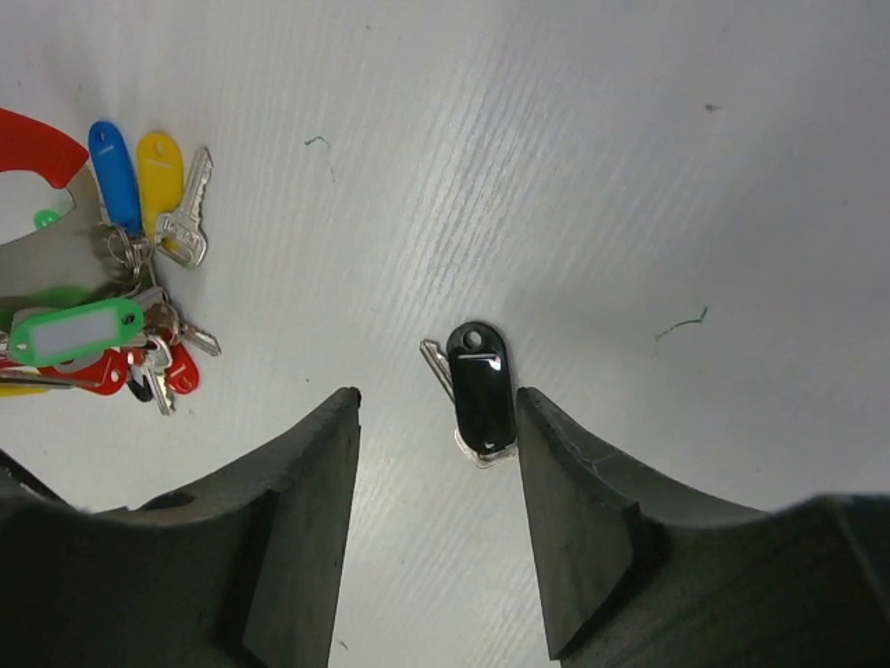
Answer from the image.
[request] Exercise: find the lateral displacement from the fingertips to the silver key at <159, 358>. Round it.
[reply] 13 cm to the left
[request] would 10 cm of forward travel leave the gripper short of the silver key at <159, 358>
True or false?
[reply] False
